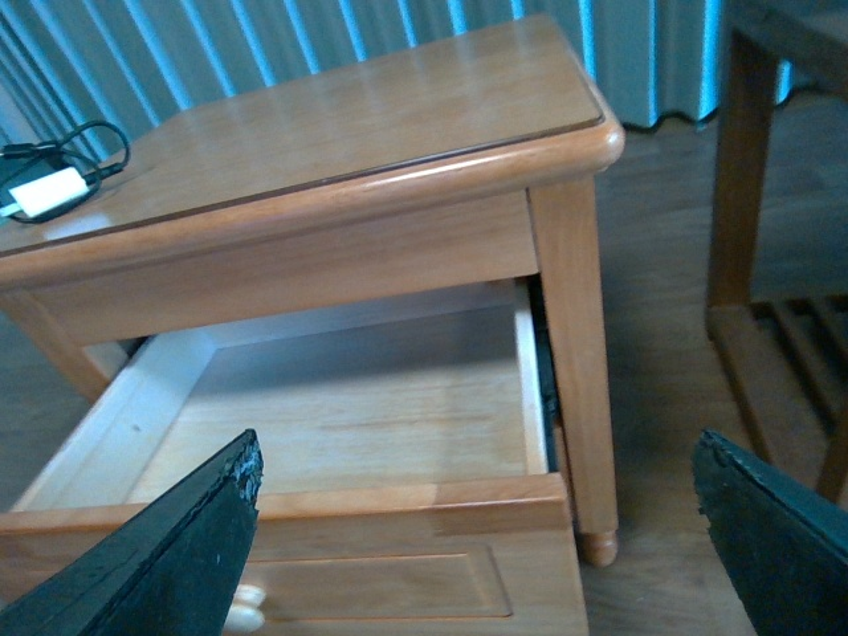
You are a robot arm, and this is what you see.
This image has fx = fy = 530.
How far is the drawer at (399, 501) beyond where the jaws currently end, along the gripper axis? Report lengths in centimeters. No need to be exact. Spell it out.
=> nine centimetres
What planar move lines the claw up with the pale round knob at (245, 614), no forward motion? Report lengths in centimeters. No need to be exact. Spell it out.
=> left by eleven centimetres; down by twenty-one centimetres
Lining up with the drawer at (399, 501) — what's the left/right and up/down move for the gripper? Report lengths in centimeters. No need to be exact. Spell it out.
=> left by two centimetres; down by twelve centimetres
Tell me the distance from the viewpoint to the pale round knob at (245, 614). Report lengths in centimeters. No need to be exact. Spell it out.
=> twenty-eight centimetres
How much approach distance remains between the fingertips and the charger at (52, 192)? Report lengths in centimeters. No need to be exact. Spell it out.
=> thirty-two centimetres
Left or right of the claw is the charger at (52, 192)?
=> left
